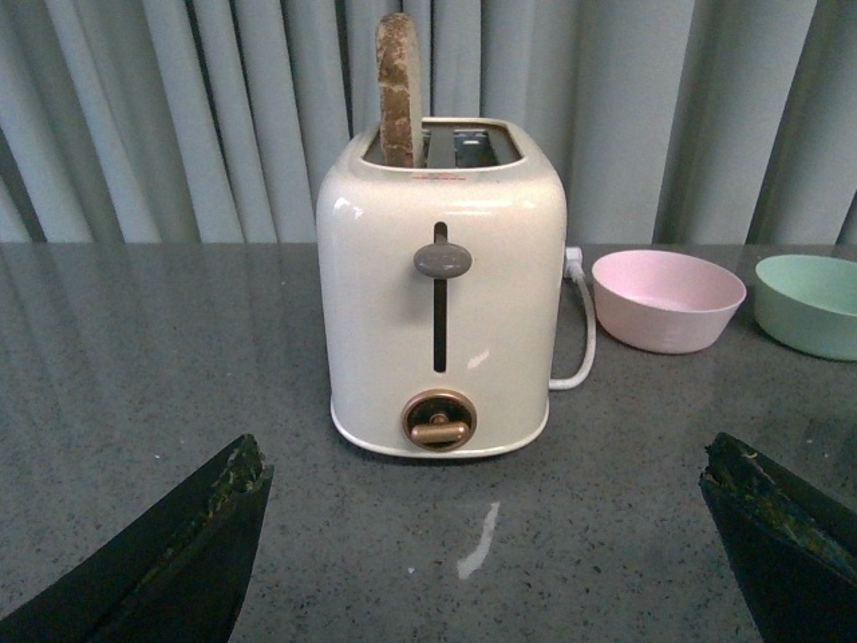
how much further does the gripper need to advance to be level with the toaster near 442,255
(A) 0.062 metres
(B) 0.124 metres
(B) 0.124 metres
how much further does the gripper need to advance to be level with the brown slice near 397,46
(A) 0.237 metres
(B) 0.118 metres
(A) 0.237 metres
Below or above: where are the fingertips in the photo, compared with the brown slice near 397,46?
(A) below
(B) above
(A) below
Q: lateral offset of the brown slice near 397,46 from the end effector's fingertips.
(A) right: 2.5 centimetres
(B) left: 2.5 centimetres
(B) left: 2.5 centimetres
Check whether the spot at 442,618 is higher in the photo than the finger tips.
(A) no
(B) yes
(A) no
